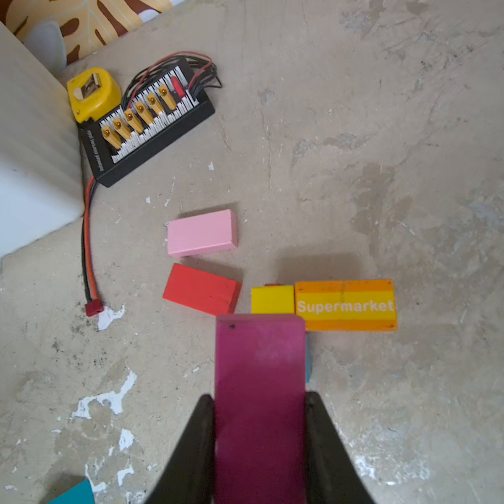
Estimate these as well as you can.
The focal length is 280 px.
[request] Which side of the red bar at column 201, row 289, right or left in the image, would need padding to protect it from a sideways knock against the orange block at column 345, row 305?
[reply] right
[request] If the image were rotated by two quarter turns, would the orange block at column 345, row 305 sit on the right or left?
[reply] left
[request] With pixel rows counted downward from the top edge, which has the larger row number, the magenta bar at column 259, row 362 or the pink bar at column 201, row 232?
[reply] the magenta bar
[request] Suppose a person claims the magenta bar at column 259, row 362 is closer to the lens than the pink bar at column 201, row 232. Is that person wrong or right?
[reply] right
